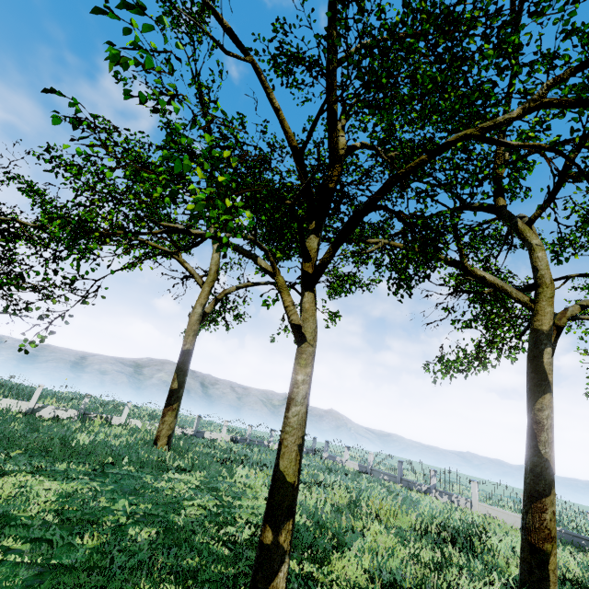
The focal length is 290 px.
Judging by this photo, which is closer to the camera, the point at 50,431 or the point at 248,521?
the point at 248,521

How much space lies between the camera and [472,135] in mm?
7531

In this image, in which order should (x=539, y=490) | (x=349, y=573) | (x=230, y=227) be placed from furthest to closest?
(x=539, y=490) > (x=349, y=573) > (x=230, y=227)

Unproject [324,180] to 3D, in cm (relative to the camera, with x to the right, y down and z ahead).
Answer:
(83, -317, 822)

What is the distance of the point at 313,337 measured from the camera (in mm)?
9055

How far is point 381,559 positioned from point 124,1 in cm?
1336

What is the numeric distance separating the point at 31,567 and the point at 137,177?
8.51m

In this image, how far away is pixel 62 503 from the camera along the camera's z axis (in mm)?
8914

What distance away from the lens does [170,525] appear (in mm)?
8977

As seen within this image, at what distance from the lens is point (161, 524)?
890 cm

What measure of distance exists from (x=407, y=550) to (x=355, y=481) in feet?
44.0

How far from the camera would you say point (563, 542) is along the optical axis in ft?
56.9

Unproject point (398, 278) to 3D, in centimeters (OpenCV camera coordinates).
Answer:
(446, -69, 1256)

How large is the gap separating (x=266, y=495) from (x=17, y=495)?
9268 mm

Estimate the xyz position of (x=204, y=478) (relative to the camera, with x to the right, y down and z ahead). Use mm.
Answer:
(-4716, 9649, 15477)

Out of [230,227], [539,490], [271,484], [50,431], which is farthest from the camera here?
[50,431]

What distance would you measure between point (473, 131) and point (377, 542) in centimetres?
1330

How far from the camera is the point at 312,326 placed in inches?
362

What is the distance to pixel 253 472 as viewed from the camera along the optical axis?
57.9ft

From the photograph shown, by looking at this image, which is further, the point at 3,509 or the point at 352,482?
the point at 352,482

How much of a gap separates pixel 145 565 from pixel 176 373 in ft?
48.3

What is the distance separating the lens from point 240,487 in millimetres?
15227

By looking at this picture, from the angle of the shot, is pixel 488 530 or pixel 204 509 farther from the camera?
pixel 488 530
